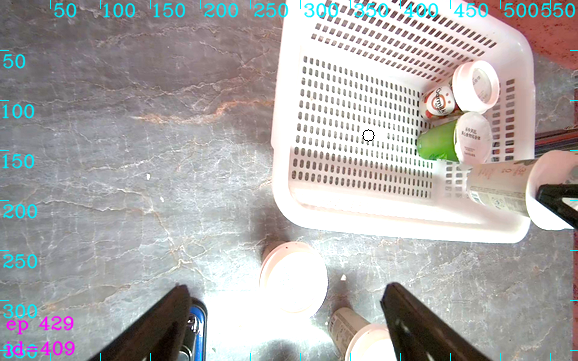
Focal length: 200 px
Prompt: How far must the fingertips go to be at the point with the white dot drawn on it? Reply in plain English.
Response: Distance from the claw tips to the point with the white dot drawn on it is estimated at 28 centimeters.

